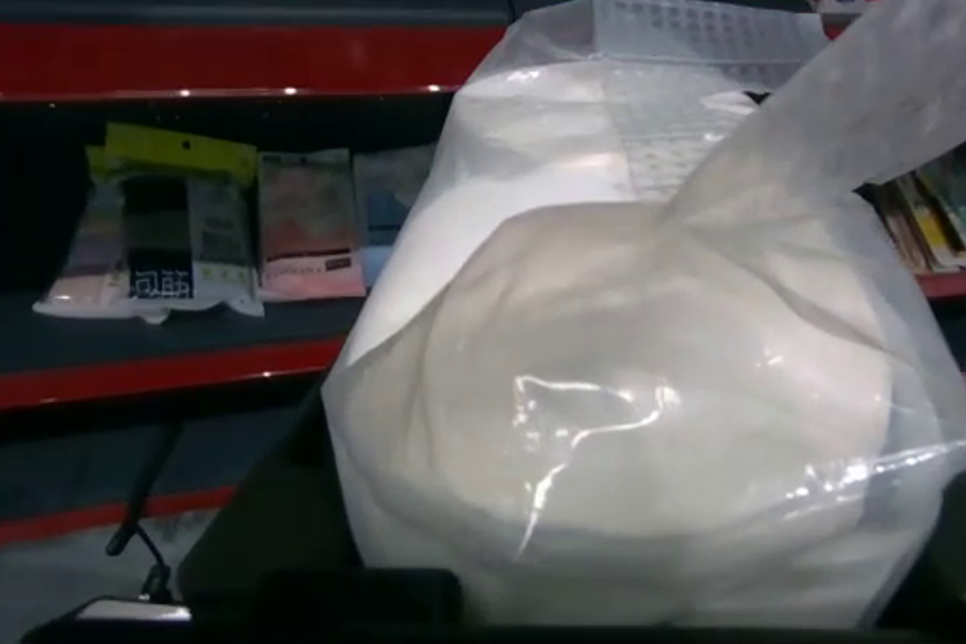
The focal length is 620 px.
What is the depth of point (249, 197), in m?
0.758
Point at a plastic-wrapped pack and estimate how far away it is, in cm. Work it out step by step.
Pixel: (312, 269)
Edges: (261, 227), (359, 222)
Apparent size = sqrt((359 - 261)^2 + (227 - 222)^2) = 98 px
True size ≈ 11.2 cm
Distance from the camera = focal length * true size / apparent size = 620 * 11.2 / 98 = 70.9 cm
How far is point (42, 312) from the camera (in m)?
0.663
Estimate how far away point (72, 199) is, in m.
0.728
